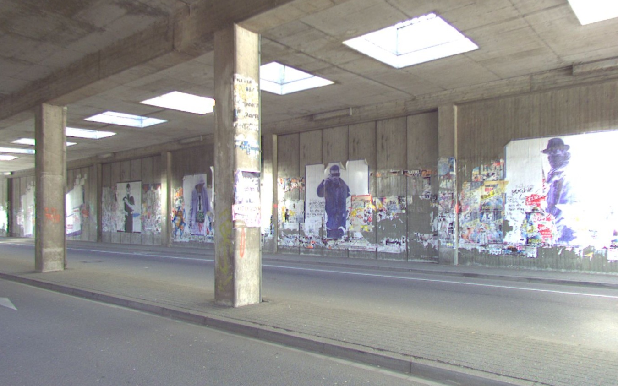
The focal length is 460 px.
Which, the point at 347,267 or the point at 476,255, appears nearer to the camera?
the point at 476,255

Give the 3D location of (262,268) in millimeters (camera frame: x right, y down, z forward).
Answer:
(-723, 1128, 7008)

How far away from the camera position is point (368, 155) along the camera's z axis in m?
15.1

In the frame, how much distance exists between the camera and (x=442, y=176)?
1315 cm

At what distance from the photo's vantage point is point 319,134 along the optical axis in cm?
1639

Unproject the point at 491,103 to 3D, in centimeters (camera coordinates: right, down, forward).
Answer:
(496, -236, 1261)

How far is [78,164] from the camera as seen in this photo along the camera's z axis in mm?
27860

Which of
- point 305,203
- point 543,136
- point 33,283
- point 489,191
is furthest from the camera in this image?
point 305,203

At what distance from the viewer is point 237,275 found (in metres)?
6.55

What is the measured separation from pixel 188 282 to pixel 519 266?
840 centimetres

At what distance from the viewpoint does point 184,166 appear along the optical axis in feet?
70.3

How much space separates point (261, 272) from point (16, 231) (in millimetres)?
35853

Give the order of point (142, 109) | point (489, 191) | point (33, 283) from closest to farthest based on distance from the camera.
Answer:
1. point (33, 283)
2. point (489, 191)
3. point (142, 109)

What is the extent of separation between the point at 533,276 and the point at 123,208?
21.0m

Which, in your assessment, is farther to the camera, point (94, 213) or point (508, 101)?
point (94, 213)

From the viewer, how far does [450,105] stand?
515 inches

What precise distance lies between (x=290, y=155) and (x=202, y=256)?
5.33 metres

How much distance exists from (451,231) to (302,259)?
5137 mm

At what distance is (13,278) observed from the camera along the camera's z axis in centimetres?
1052

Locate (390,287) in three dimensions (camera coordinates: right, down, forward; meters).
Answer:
(1.66, 1.89, 9.37)

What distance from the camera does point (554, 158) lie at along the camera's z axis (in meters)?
11.6

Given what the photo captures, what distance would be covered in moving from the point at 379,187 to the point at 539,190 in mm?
4681

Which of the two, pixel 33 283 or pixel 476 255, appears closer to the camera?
pixel 33 283
